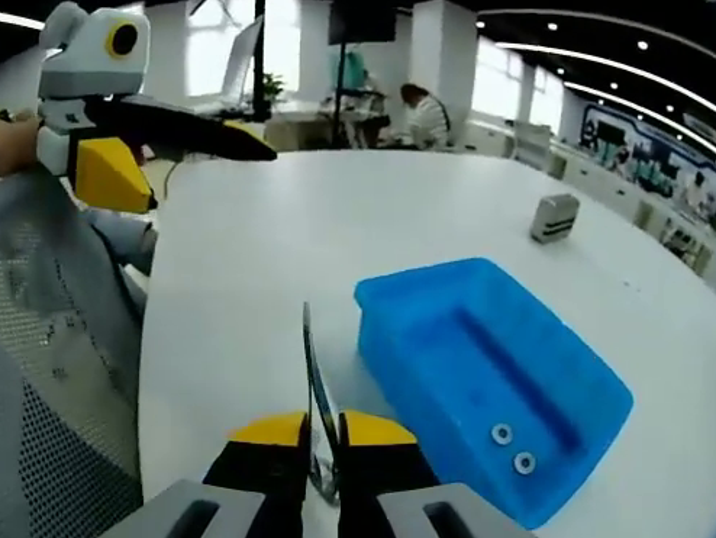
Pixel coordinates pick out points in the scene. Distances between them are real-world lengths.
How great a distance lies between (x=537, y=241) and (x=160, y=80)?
436.3cm

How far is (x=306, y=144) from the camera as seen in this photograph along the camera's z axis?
2706 millimetres

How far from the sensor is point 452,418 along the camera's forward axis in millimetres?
119

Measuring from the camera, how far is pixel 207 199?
414mm

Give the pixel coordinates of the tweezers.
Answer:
[313,385]

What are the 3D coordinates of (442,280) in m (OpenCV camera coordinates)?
(0.062, 0.009, 0.219)

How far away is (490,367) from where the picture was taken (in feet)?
0.66

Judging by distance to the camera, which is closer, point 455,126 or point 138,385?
point 138,385

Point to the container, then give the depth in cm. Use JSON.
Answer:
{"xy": [490, 379], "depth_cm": 19.2}

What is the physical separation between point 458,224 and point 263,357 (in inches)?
12.99

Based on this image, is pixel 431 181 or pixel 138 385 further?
pixel 431 181

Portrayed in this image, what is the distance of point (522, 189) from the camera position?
2.188 ft

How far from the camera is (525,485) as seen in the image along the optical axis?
0.12 metres

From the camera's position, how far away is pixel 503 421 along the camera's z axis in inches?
6.41

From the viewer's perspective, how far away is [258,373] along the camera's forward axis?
0.596 feet

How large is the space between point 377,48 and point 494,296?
4.65m

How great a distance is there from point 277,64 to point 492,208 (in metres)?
4.09

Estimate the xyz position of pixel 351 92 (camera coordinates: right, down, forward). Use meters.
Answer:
(-0.013, -1.050, 1.608)

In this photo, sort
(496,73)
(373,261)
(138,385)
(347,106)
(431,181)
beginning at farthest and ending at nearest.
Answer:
1. (496,73)
2. (347,106)
3. (431,181)
4. (373,261)
5. (138,385)
